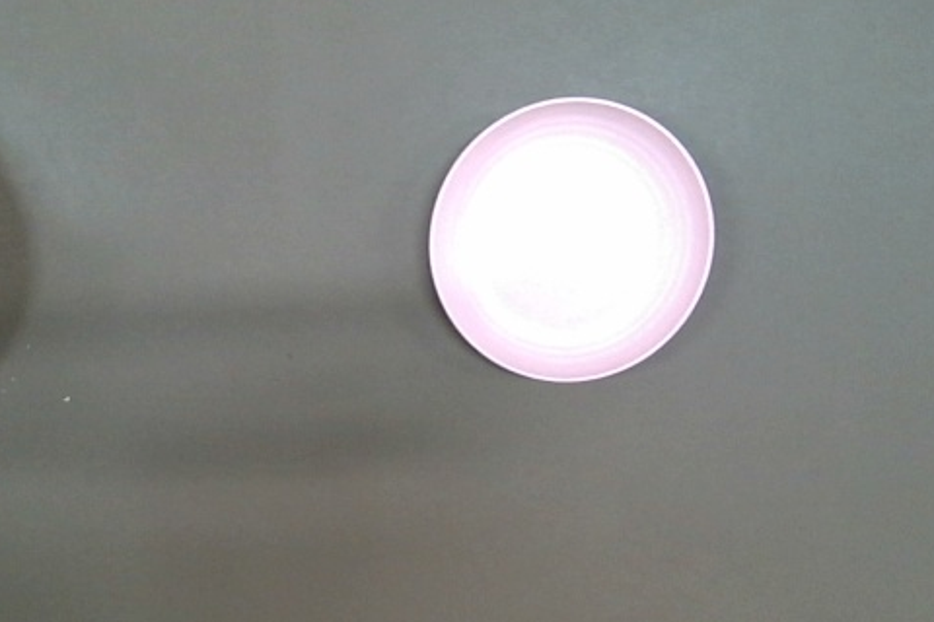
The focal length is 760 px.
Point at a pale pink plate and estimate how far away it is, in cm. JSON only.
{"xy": [571, 240], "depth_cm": 53.8}
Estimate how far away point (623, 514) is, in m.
0.594
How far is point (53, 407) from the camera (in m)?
0.613
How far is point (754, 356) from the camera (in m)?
0.554
